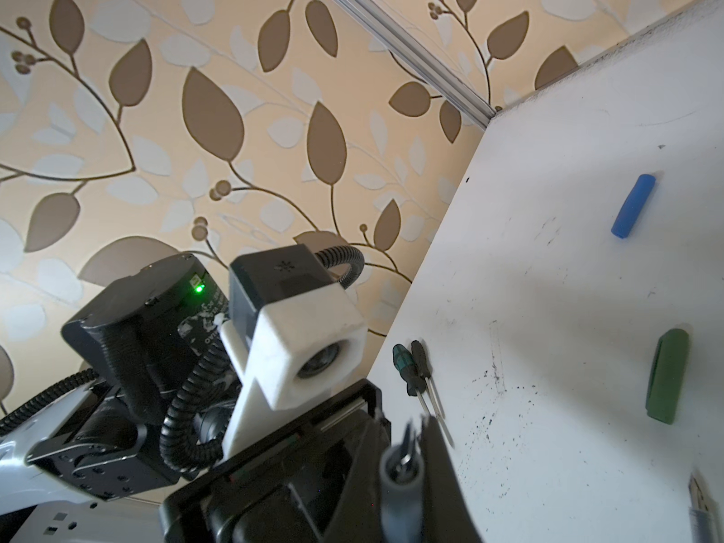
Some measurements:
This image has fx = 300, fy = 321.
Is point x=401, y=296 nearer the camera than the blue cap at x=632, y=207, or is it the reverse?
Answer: The blue cap at x=632, y=207
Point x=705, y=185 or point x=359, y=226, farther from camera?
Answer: Point x=359, y=226
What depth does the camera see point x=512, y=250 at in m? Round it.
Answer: 0.39 m
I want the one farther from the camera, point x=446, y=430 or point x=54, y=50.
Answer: Point x=54, y=50
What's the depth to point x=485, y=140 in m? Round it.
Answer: 0.61 m
